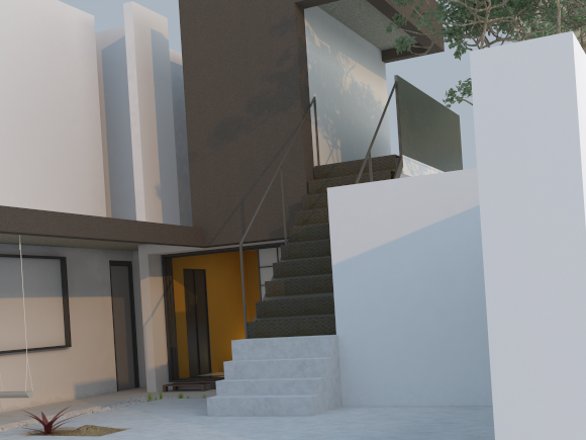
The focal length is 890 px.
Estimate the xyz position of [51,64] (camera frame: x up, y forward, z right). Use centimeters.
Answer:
(223, 1281, -347)

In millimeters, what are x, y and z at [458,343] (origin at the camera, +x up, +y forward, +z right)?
(-1184, 8629, 1579)

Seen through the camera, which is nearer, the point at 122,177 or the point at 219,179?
the point at 219,179

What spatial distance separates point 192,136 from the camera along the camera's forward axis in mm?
12509

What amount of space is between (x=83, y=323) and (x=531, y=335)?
941 centimetres

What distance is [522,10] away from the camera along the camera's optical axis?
34.7 ft

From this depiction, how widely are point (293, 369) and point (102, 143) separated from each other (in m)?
6.98

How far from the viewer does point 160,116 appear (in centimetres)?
1381

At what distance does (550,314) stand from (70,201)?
31.4 ft

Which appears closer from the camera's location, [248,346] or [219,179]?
[248,346]

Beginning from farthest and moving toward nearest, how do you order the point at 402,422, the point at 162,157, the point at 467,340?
the point at 162,157 → the point at 467,340 → the point at 402,422

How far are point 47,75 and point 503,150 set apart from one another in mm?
9496

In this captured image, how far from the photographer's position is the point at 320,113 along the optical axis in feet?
40.8

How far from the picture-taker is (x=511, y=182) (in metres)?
4.52

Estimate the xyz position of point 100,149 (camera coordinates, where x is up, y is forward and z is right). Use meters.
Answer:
(1.09, 13.67, -2.96)

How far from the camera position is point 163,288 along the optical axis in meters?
13.3

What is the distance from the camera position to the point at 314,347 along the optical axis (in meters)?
9.06

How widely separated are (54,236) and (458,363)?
4.44m

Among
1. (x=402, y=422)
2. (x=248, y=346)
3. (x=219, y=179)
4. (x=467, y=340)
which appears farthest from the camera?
(x=219, y=179)

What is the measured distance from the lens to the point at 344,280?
30.0 feet

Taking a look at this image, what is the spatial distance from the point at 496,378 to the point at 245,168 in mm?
7969

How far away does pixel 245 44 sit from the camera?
12252 millimetres
